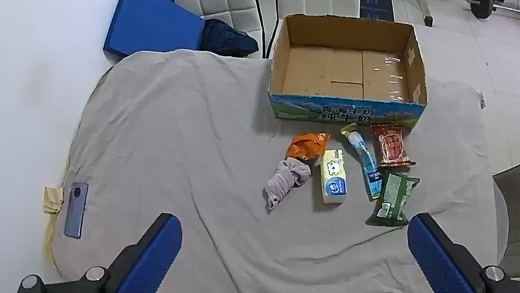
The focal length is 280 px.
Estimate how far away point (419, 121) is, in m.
0.596
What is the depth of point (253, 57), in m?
1.135
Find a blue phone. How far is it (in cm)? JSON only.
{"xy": [77, 209], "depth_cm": 53.1}
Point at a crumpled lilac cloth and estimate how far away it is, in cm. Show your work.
Pixel: (286, 181)
Edge pixels: (266, 193), (304, 163)
Apparent span = √((304 - 266)² + (193 - 163)²) = 48 px
Physical span ≈ 9.4 cm
Distance = focal length · physical span / apparent span = 280 · 9.4 / 48 = 54.8 cm
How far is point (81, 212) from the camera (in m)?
0.527
